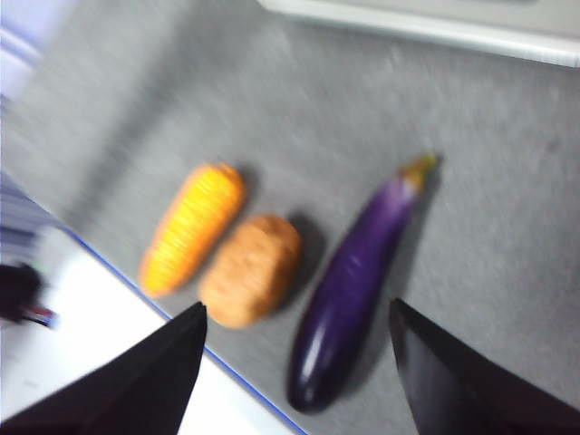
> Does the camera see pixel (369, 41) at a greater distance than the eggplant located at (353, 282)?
yes
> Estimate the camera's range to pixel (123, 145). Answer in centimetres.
48.5
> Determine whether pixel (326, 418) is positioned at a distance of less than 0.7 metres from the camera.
yes
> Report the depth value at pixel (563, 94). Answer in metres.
0.275
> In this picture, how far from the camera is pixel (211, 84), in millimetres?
440
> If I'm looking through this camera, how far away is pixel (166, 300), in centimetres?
39.5
